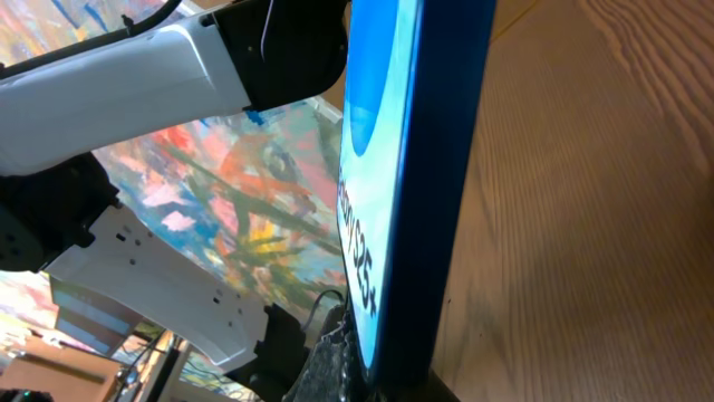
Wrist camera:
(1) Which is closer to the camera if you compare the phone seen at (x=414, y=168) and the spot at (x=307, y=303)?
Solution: phone seen at (x=414, y=168)
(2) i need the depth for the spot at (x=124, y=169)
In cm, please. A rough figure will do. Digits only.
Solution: 106
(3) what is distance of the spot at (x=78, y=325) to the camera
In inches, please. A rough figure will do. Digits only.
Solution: 64
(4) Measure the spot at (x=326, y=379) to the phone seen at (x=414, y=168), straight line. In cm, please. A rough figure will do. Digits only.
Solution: 4
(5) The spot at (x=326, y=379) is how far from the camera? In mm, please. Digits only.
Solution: 60
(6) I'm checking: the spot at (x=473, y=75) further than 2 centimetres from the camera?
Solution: Yep
